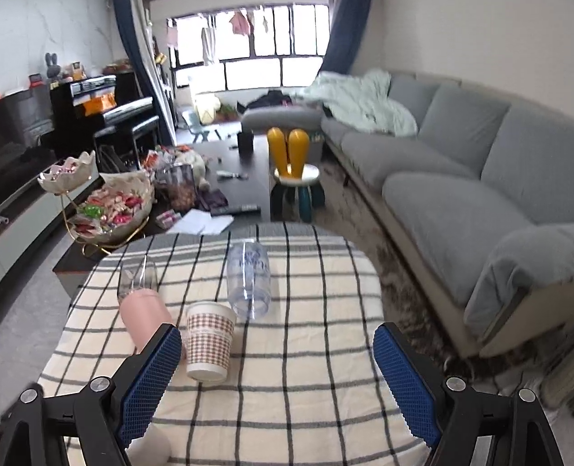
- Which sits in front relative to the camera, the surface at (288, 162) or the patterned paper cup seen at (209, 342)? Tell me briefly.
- The patterned paper cup seen at (209, 342), I think.
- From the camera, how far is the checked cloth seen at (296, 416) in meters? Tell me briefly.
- About 0.28 meters from the camera.
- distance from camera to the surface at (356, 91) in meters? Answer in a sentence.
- I'd say 2.25 meters.
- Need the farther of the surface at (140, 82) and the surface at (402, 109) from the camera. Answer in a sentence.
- I'd go with the surface at (140, 82).
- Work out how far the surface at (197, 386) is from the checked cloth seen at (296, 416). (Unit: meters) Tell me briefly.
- Somewhere around 0.13 meters.
